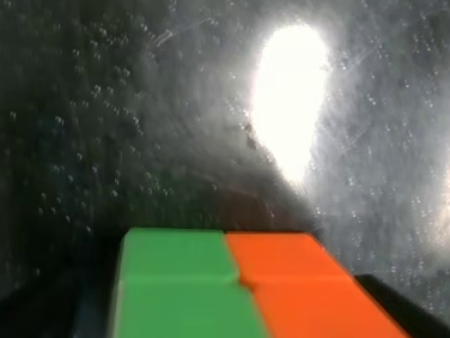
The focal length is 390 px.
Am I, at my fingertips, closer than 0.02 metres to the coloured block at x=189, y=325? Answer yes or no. no
